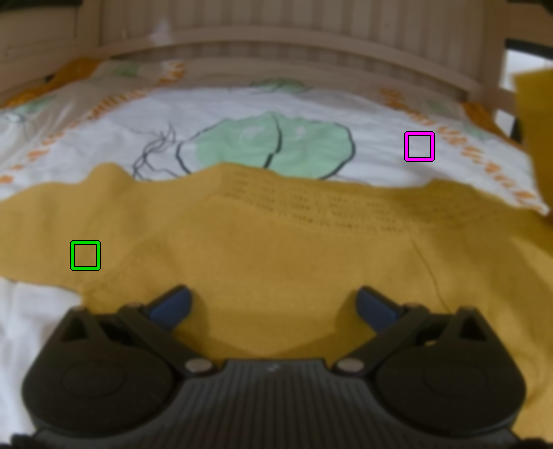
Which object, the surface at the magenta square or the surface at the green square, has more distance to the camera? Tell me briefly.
The surface at the magenta square lies farther out.
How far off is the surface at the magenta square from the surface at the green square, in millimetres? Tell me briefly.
Estimated: 434mm.
